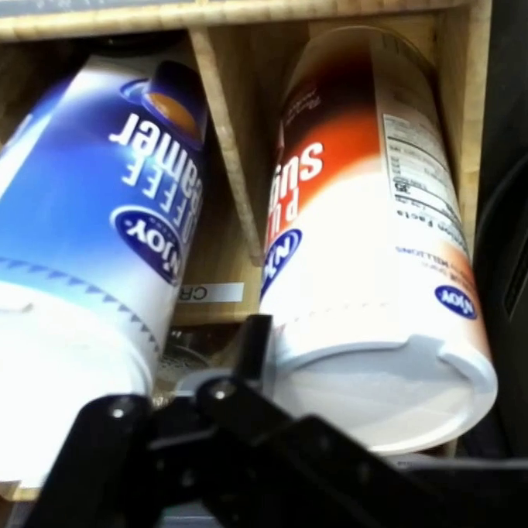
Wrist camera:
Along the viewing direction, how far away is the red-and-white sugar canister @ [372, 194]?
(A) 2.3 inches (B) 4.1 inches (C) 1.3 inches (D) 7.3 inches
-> D
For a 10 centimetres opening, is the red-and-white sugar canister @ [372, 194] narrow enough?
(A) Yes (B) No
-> A
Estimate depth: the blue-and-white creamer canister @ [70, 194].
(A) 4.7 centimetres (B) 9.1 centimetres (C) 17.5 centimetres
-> C
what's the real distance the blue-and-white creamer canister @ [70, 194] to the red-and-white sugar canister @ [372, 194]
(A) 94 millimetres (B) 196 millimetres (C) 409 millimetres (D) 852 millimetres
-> A
